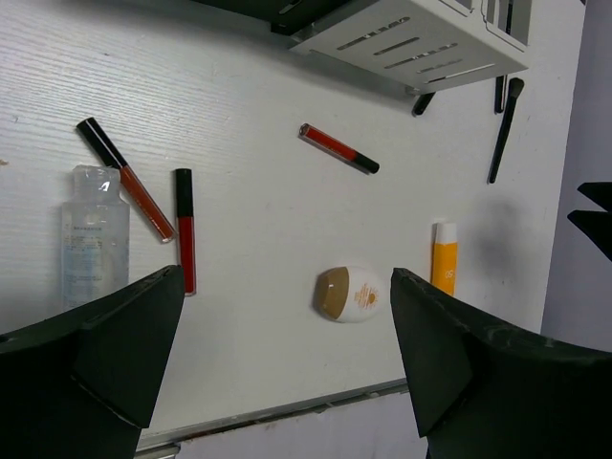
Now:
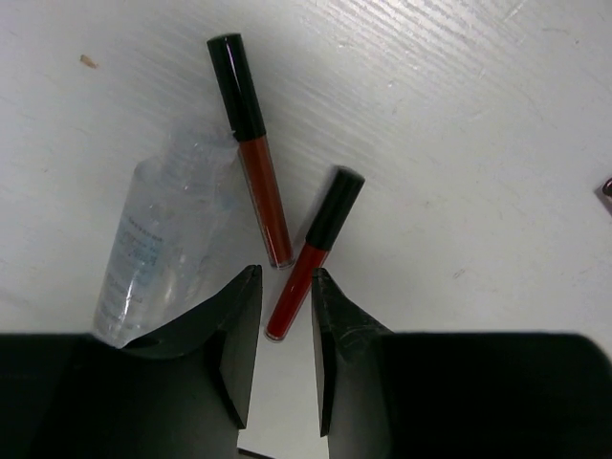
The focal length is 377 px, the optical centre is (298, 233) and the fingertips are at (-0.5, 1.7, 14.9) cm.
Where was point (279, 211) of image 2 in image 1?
[155, 204]
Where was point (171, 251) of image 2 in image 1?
[108, 235]
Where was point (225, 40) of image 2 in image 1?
[86, 121]
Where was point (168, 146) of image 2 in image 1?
[78, 180]
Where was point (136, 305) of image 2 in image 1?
[98, 283]
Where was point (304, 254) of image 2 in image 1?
[181, 225]
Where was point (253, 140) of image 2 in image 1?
[121, 168]
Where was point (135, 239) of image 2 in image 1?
[83, 237]
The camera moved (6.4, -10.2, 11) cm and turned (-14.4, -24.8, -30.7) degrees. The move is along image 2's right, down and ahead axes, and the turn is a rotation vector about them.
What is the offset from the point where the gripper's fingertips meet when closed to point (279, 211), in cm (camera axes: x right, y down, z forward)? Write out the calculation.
In image 1: (155, 204)
Lens distortion: small
With the camera's turn undone = (155, 204) rotated by (14.4, 24.8, 30.7) degrees = (375, 84)
Parallax in y = 84 − 211 = -127 px
Pixels from centre = 84 − 233 = -149 px
Depth = (focal length × move down − pixels from centre × move ahead) / parallax = (377 × (-10.2) − (-149) × 11) / (-127) = (-3845.4 − (-1639)) / (-127) = -2206.4 / (-127) = 17.4 cm
Right of the camera = (x − centre x) × depth / focal length = (279 − 298) × 17.4 / 377 = -0.9 cm
Down from the camera = (y − centre y) × depth / focal length = (211 − 233) × 17.4 / 377 = -1.0 cm
Offset = (right, down, depth) − fingertips = (-0.9, -1.0, 17.4) − (-0.5, 1.7, 14.9) = (-0.4, -2.7, 2.5) cm
Between the fingers? no
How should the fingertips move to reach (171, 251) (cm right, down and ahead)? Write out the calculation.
In image 1: (108, 235)
Lens distortion: small
With the camera's turn undone = (108, 235) rotated by (14.4, 24.8, 30.7) degrees = (322, 94)
Parallax in y = 94 − 251 = -157 px
Pixels from centre = 94 − 233 = -139 px
Depth = (focal length × move down − pixels from centre × move ahead) / parallax = (377 × (-10.2) − (-139) × 11) / (-157) = (-3845.4 − (-1529)) / (-157) = -2316.4 / (-157) = 14.8 cm
Right of the camera = (x − centre x) × depth / focal length = (171 − 298) × 14.8 / 377 = -5.0 cm
Down from the camera = (y − centre y) × depth / focal length = (251 − 233) × 14.8 / 377 = 0.7 cm
Offset = (right, down, depth) − fingertips = (-5.0, 0.7, 14.8) − (-0.5, 1.7, 14.9) = (-4.5, -1.0, -0.1) cm
Between the fingers? maybe
